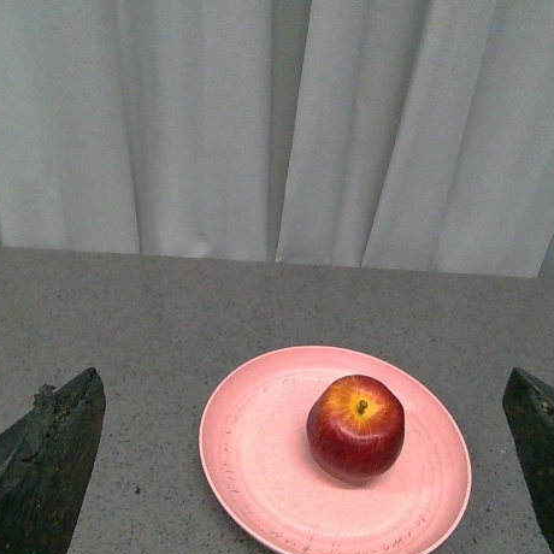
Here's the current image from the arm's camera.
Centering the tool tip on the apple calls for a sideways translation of 2.7 inches right.
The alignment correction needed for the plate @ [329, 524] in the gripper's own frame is 1.9 inches right and 10.6 inches down.
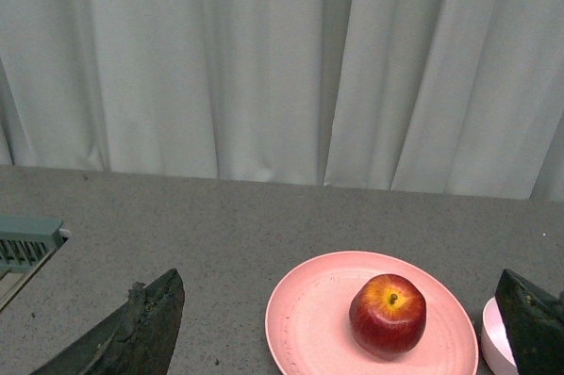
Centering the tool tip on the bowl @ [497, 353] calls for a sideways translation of 7.3 inches right.
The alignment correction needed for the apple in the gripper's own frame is 3.0 inches right and 7.8 inches down.
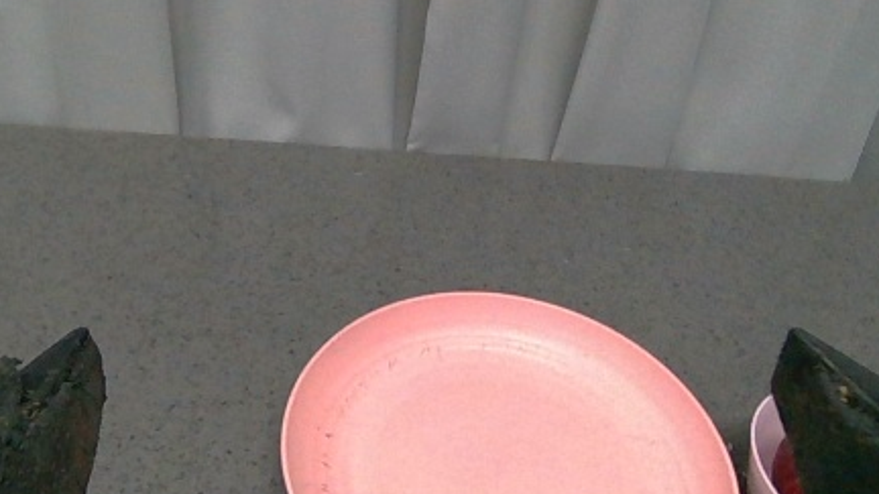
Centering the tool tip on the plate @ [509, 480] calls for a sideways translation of 2.8 inches right.
